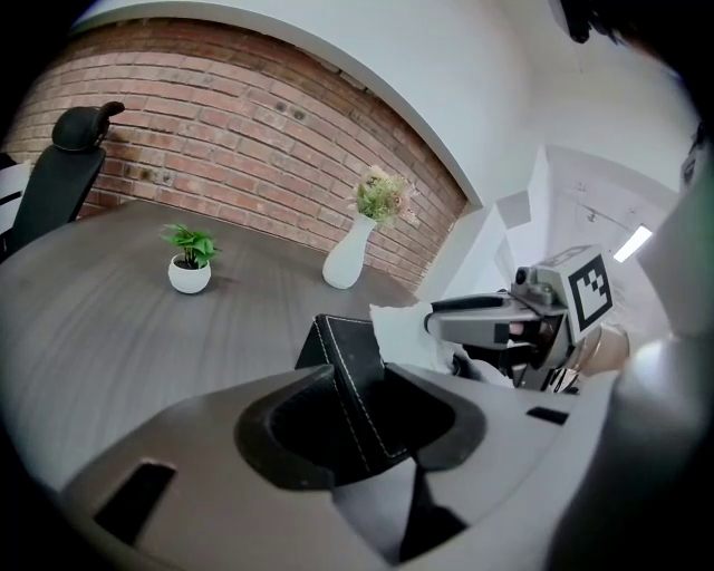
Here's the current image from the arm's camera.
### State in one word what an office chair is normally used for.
Sitting

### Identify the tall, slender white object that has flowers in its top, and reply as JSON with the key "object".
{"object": "vase"}

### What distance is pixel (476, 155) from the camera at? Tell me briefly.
That's 63.8 centimetres.

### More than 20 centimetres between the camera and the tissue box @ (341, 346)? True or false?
False.

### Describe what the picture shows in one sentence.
A gripper holds a black box with pale stitching while another gripper grasps a white tissue, at a table with a small potted plant and a vase of flowers in front of a brick wall.

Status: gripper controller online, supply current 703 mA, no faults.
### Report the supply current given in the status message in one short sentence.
The supply current is 703 mA.

